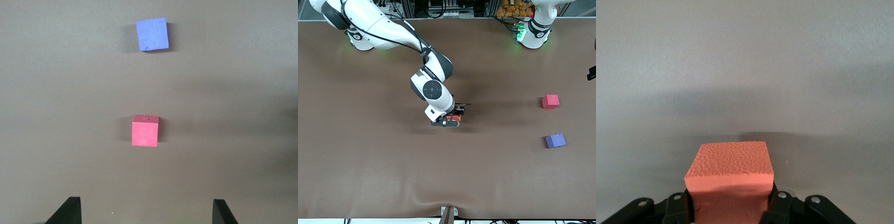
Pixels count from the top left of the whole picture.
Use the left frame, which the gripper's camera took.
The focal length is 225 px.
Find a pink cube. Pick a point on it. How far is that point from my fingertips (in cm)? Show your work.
Where the fingertips would meet: at (147, 211), depth ~ 16.4 cm
Pink cube: at (145, 131), depth ~ 52.2 cm
Forward = object depth - fingertip depth = 52.2 - 16.4 = 35.8 cm
Right of the fingertips ~ -2.6 cm
Down from the fingertips ~ -5.3 cm
Straight-line distance = sqrt(forward**2 + right**2 + down**2) = sqrt(35.8**2 + (-2.6)**2 + (-5.3)**2) = 36.3 cm
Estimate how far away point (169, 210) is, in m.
0.656
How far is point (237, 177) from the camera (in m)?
0.623
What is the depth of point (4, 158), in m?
0.607
